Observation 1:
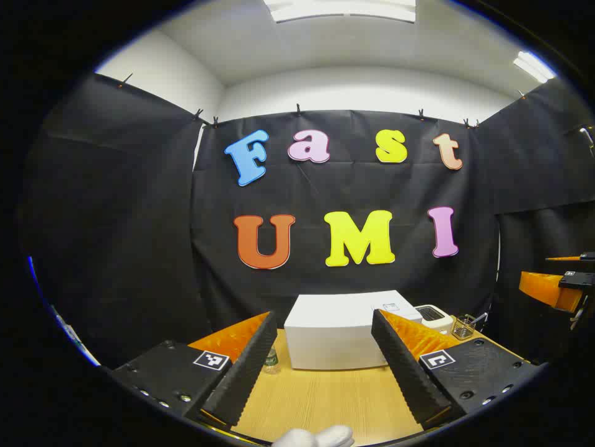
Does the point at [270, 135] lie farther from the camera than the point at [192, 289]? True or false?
True.
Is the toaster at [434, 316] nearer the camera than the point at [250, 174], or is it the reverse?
toaster at [434, 316]
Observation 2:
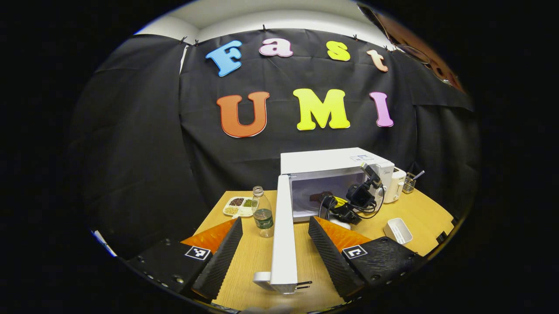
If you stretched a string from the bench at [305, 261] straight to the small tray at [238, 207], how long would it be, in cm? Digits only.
39
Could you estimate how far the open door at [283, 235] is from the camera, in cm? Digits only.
16
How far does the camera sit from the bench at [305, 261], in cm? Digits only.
29
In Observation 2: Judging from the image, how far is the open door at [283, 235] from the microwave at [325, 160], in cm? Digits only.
36
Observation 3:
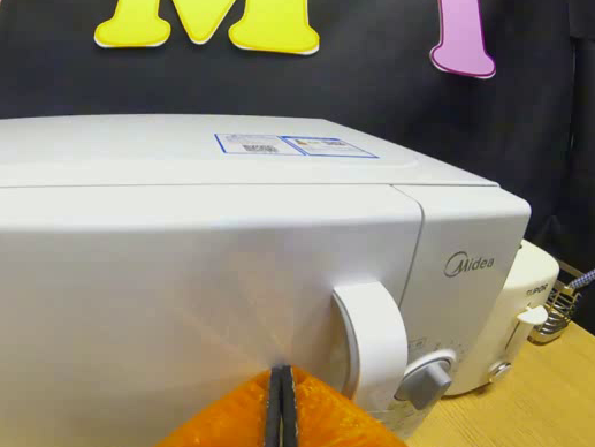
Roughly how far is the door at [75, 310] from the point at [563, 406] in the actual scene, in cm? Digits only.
42
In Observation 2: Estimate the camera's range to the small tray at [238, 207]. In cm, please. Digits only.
57
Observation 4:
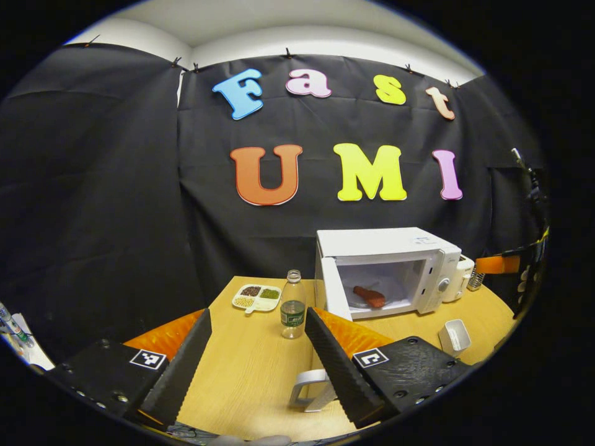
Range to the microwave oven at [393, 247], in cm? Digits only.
46
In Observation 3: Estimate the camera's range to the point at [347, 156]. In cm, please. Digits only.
18
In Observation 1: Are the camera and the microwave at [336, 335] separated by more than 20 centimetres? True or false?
True.
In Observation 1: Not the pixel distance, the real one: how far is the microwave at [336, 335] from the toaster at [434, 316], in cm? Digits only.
38
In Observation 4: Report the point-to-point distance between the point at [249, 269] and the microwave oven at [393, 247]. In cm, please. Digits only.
61
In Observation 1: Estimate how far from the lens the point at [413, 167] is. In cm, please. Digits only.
89
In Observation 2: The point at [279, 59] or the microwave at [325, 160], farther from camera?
point at [279, 59]
